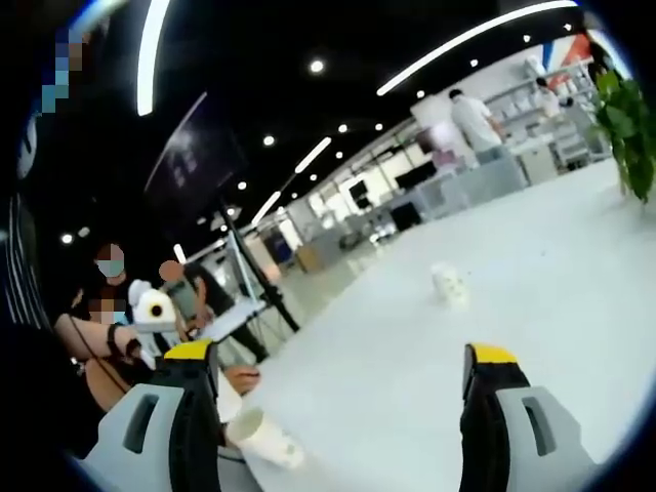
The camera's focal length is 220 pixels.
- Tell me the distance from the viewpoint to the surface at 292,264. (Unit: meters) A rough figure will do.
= 5.3
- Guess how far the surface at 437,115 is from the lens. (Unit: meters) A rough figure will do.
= 3.8
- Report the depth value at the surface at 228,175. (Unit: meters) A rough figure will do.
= 0.6
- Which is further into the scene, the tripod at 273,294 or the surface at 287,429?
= tripod at 273,294
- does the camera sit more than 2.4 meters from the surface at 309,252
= yes
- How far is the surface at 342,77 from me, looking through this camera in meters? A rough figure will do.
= 2.6
